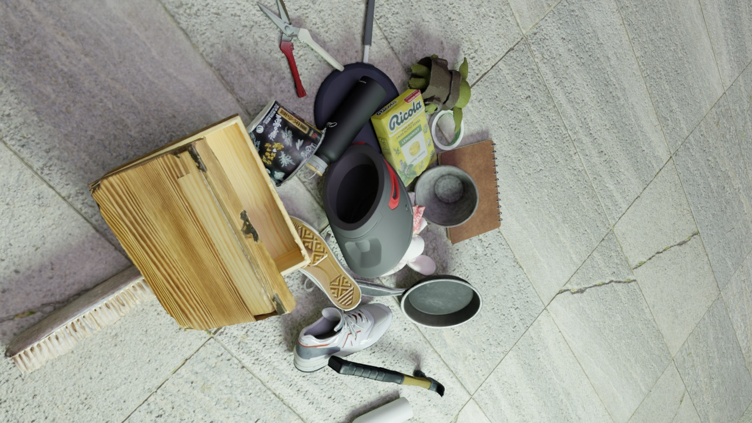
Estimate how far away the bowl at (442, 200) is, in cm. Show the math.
Opposite edges: (415, 196), (478, 196)
True size parallel to the image plane ≈ 14.4 cm
Apparent size = 478 − 415 = 63 px
Focal length ≈ 540 px
Depth = focal length × true size / apparent size = 540 × 14.4 / 63 = 123.4 cm
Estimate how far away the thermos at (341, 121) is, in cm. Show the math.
Opposite edges: (377, 82), (308, 177)
True size parallel to the image plane ≈ 23.0 cm
Apparent size = √((377 − 308)² + (177 − 82)²) = 117 px
Depth = focal length × true size / apparent size = 540 × 23.0 / 117 = 106.2 cm
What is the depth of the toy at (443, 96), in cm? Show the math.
Opposite edges: (423, 58), (456, 134)
True size parallel to the image plane ≈ 18.2 cm
Apparent size = √((456 − 423)² + (134 − 58)²) = 83 px
Depth = focal length × true size / apparent size = 540 × 18.2 / 83 = 118.4 cm
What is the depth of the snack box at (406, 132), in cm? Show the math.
Opposite edges: (392, 100), (419, 175)
True size parallel to the image plane ≈ 17.0 cm
Apparent size = √((419 − 392)² + (175 − 100)²) = 80 px
Depth = focal length × true size / apparent size = 540 × 17.0 / 80 = 114.8 cm
